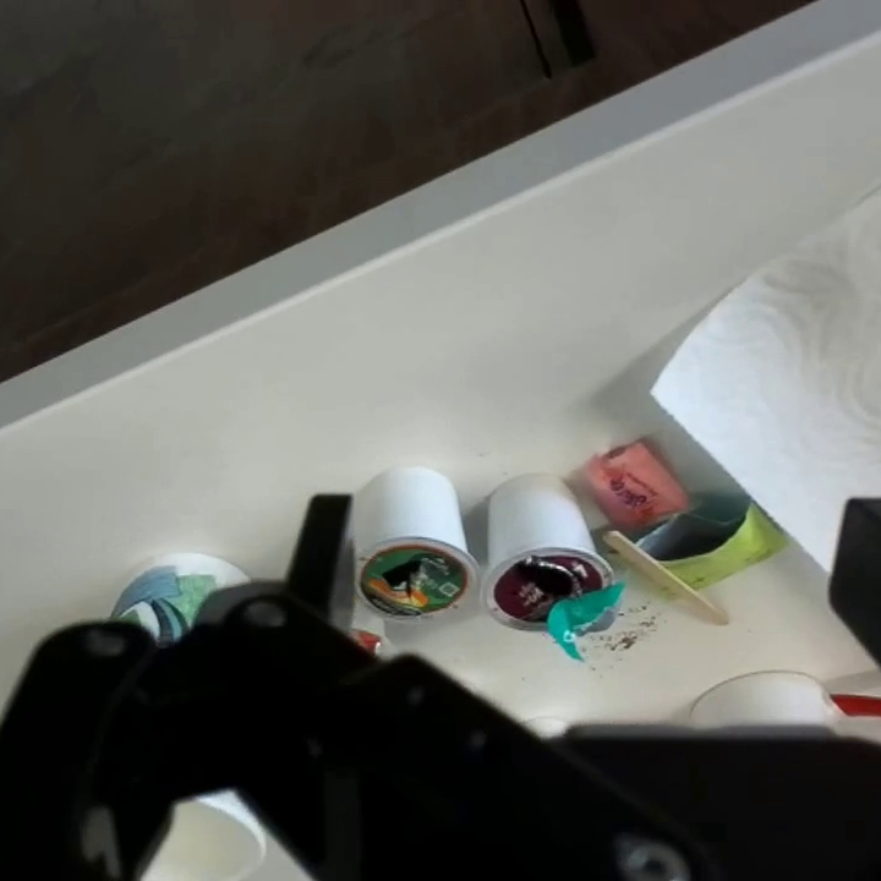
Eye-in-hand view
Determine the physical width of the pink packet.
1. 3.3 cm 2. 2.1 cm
1. 3.3 cm
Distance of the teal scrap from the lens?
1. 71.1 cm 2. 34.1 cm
2. 34.1 cm
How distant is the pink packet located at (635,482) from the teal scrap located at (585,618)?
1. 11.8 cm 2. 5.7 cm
2. 5.7 cm
